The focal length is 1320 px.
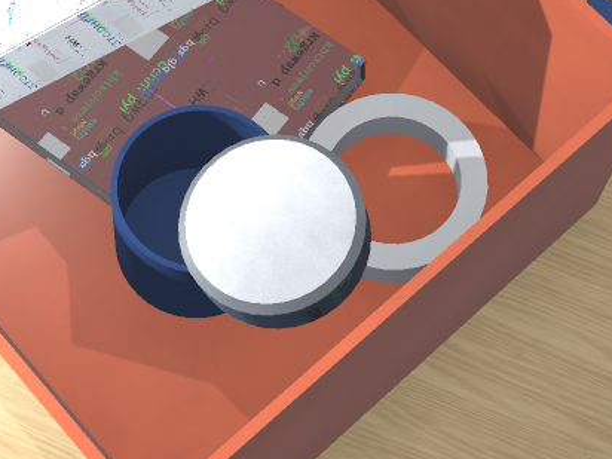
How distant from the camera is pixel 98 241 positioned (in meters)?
0.75

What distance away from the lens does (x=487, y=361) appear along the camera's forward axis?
723mm

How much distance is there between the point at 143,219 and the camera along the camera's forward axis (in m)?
0.71

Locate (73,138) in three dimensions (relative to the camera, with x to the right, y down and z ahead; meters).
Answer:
(-0.129, -0.050, 0.743)

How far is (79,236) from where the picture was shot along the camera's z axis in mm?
750

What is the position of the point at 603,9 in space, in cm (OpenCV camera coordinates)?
(16.9, -12.4, 73.8)

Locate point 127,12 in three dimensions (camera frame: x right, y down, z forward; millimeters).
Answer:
(-80, -97, 596)

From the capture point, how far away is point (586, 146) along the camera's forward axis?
0.59 meters

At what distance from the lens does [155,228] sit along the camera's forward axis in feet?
2.34

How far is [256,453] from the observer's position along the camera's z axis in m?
0.57

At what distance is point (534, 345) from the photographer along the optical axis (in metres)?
0.72

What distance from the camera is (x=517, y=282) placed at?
0.74 m
